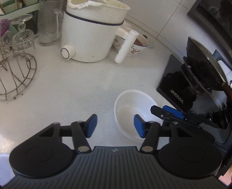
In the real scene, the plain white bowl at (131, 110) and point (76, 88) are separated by 0.14 meters, point to point.
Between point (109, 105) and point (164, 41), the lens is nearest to point (109, 105).
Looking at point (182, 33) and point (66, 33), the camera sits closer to point (66, 33).
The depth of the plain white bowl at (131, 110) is 0.26 meters.
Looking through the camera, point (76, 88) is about 0.25 meters away.
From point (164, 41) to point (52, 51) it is 0.73 meters.
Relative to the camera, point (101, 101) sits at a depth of 0.25 meters.
